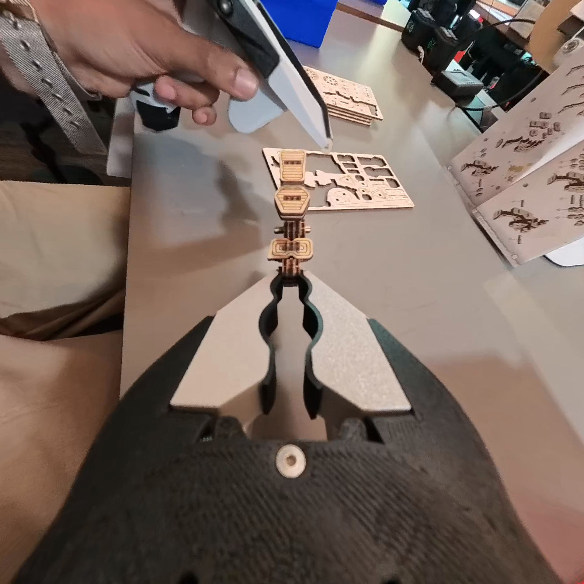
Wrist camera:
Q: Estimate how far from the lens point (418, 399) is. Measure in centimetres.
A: 6.6 centimetres
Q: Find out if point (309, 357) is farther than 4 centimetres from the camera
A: Yes
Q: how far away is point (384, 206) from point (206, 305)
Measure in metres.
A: 0.222 metres
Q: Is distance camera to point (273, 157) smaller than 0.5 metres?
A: Yes
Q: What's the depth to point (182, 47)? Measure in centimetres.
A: 15.1 centimetres
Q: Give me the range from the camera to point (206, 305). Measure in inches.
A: 6.7 inches
